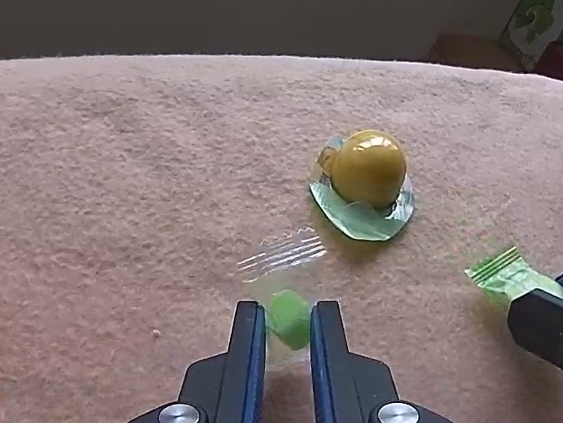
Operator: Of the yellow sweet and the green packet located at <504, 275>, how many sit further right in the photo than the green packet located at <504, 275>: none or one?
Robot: None.
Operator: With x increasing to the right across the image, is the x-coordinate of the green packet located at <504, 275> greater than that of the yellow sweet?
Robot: Yes.
